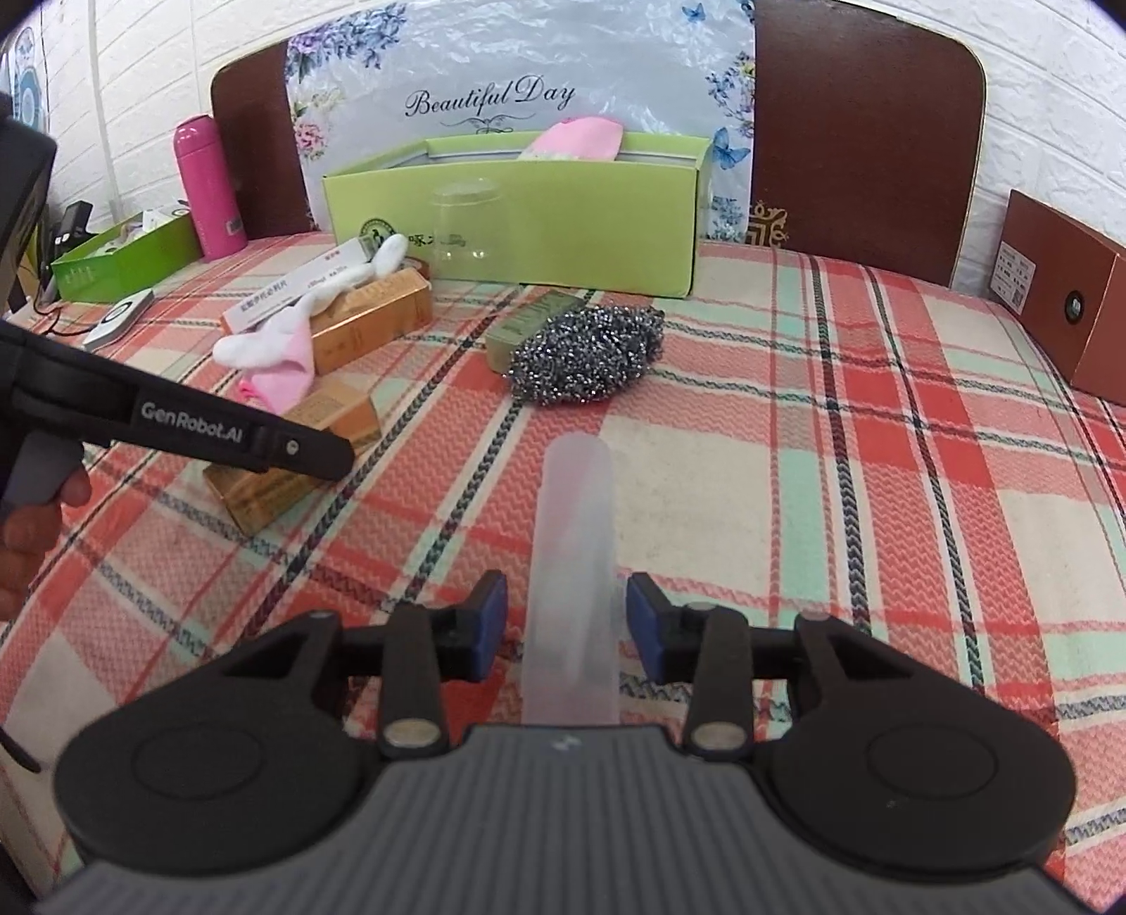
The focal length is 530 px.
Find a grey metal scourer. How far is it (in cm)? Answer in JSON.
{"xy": [588, 354], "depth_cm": 23.5}
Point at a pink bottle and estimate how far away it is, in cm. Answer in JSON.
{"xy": [197, 144], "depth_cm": 43.0}
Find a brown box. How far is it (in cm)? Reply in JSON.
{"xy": [342, 408], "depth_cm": 21.3}
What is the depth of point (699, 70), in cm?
33.7
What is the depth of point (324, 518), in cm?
19.8
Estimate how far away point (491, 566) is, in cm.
18.1
